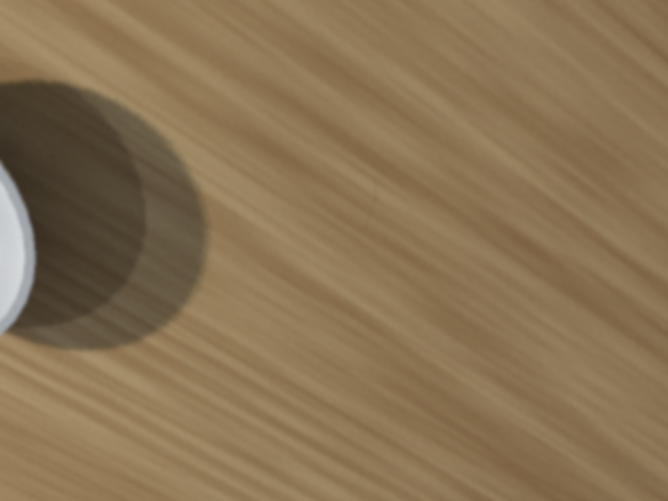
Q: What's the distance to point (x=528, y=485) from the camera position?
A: 11.9 inches.
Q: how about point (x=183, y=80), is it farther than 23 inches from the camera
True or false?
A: False.
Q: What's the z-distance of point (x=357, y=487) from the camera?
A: 12.0 inches.
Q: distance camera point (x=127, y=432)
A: 11.8 inches.
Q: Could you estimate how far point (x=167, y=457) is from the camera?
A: 12.0 inches.
